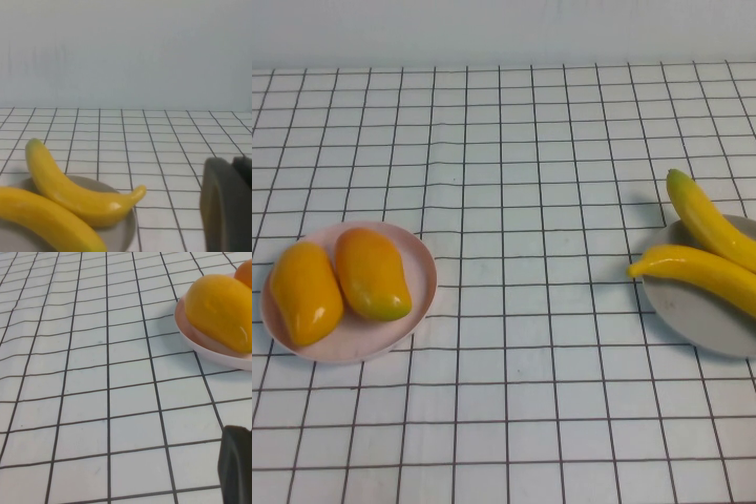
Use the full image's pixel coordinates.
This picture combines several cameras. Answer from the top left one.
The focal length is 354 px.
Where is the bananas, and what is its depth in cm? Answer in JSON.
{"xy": [79, 193], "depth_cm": 41.2}
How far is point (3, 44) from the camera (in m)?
0.721
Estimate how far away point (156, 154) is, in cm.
59.7
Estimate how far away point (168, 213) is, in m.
0.449
